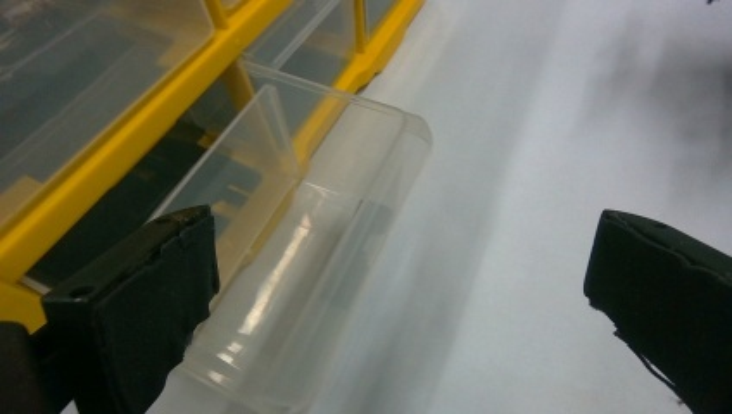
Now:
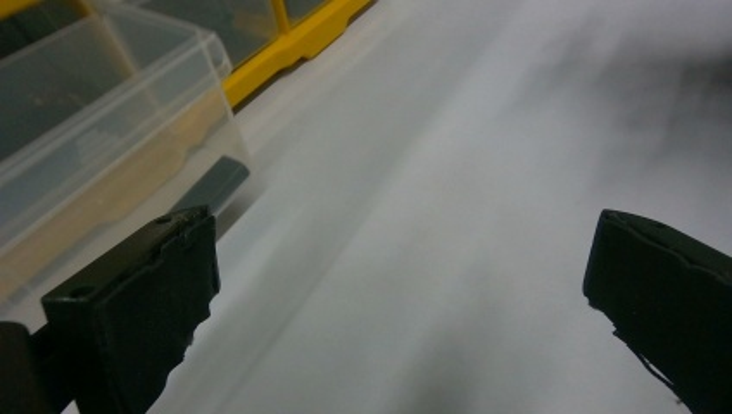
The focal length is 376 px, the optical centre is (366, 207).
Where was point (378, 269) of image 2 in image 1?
[513, 289]
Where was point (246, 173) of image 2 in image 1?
[389, 214]
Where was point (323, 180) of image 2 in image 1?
[436, 205]
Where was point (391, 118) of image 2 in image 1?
[478, 136]
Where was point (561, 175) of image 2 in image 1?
[641, 188]
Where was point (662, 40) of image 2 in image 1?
[699, 44]
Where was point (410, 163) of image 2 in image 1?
[509, 183]
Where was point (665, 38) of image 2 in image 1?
[702, 43]
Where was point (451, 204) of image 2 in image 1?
[556, 222]
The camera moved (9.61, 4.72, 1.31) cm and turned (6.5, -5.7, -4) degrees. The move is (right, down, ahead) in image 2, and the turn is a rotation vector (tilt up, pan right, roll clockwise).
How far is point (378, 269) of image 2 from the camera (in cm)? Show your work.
Same point in image 1: (513, 289)
Lens distortion: small
With the camera's turn undone = (513, 289) rotated by (-6.5, 5.7, 4) degrees = (556, 352)
Parallax in x = 556 − 378 = 178 px
Pixels from centre = 556 − 366 = 190 px
Depth = (focal length × move right − pixels from centre × move ahead) / parallax = (376 × 9.61 − 190 × 1.31) / 178 = (3613.36 − 248.9) / 178 = 3364.46 / 178 = 18.9 cm
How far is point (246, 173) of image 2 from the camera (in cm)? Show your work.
Same point in image 1: (389, 214)
Lens distortion: small
With the camera's turn undone = (389, 214) rotated by (-6.5, 5.7, 4) degrees = (425, 260)
Parallax in x = 425 − 246 = 179 px
Pixels from centre = 425 − 366 = 59 px
Depth = (focal length × move right − pixels from centre × move ahead) / parallax = (376 × 9.61 − 59 × 1.31) / 179 = (3613.36 − 77.29) / 179 = 3536.07 / 179 = 19.8 cm
